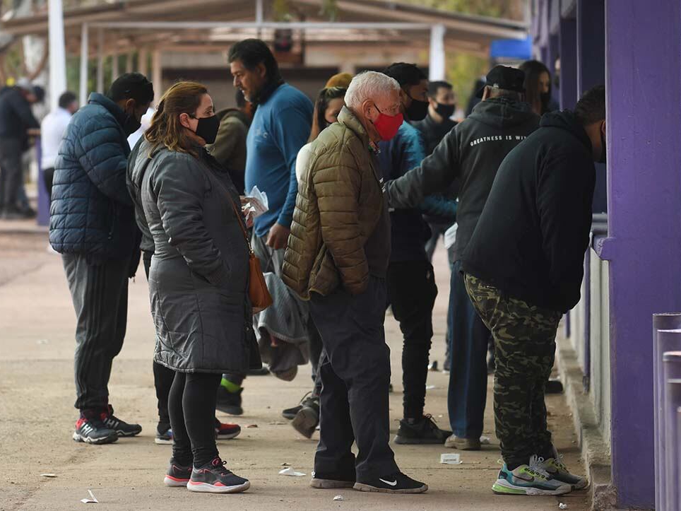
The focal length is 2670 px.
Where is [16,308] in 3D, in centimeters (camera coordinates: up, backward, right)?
(-51, -2584, -313)

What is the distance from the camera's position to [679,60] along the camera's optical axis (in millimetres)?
10261

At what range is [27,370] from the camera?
18992mm

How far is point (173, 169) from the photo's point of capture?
1139 centimetres

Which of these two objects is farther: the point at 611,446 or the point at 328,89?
the point at 328,89

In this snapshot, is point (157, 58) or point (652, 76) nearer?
point (652, 76)

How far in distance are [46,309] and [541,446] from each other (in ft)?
47.0

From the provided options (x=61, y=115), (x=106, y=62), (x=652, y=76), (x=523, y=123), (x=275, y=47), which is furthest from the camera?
(x=106, y=62)

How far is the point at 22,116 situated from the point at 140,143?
32499 mm

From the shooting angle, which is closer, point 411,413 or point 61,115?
point 411,413

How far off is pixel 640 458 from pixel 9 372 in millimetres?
8924

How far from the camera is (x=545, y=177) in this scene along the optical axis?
1077 cm

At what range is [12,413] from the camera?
52.0 ft

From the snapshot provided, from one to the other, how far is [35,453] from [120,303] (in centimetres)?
109

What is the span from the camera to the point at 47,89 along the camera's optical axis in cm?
7322

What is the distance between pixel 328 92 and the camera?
1335 cm

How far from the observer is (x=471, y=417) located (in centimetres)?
1358

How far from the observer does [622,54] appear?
10.3m

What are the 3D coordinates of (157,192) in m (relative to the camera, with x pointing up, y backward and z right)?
(0.27, -11.44, -0.78)

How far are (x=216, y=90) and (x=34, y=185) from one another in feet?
56.6

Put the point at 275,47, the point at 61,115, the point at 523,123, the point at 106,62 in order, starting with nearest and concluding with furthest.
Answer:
the point at 523,123 → the point at 61,115 → the point at 275,47 → the point at 106,62

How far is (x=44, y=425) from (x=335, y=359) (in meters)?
4.01

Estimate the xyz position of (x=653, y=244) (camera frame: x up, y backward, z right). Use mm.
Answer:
(41, -10347, 1212)
